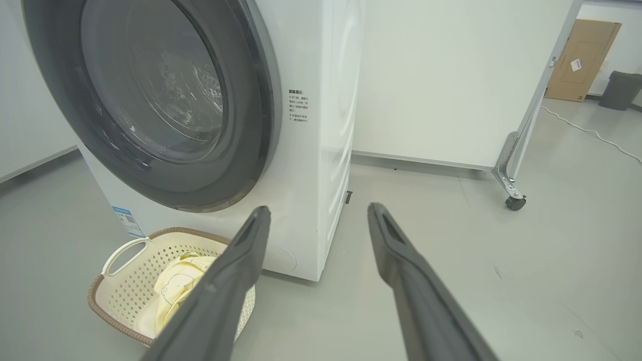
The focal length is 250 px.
1. Camera-to-point at column 469, row 50 range in cm?
80.5 cm
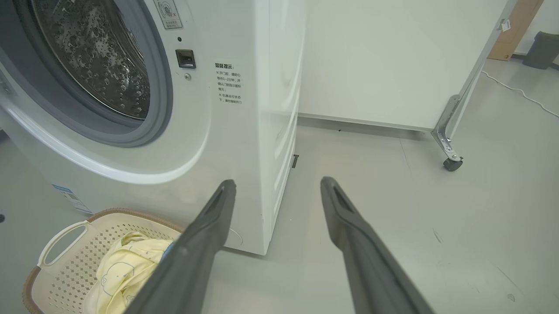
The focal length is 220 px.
2. Camera-to-point at column 351, row 104 range in cm?
90.2 cm
